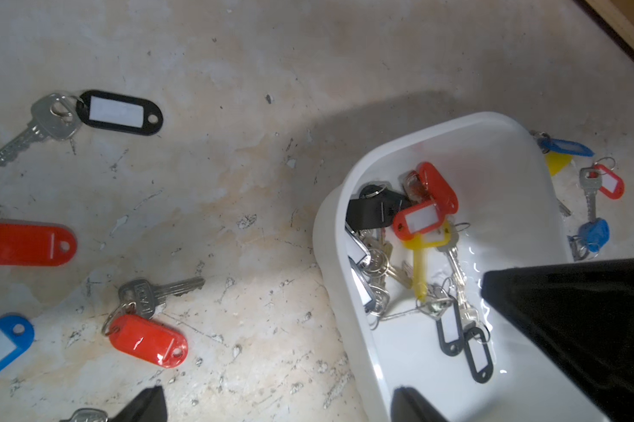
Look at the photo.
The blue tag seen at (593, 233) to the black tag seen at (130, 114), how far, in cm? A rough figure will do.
43 centimeters.
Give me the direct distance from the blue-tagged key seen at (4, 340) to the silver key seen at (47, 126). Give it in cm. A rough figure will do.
12 centimeters.
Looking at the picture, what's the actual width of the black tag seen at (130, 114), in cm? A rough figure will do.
2 centimeters.
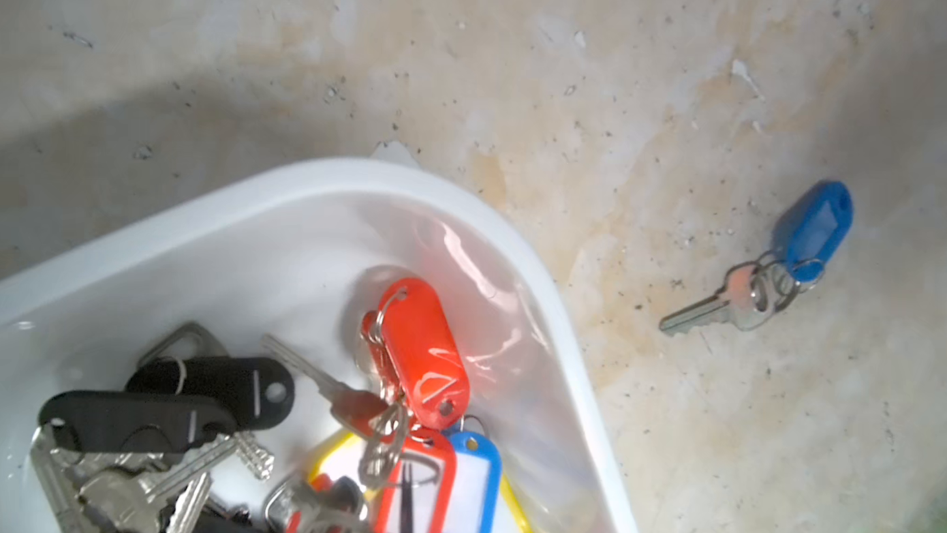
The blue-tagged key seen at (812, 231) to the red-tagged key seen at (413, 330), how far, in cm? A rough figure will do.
18 centimeters.
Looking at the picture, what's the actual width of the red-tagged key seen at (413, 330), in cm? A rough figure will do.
2 centimeters.
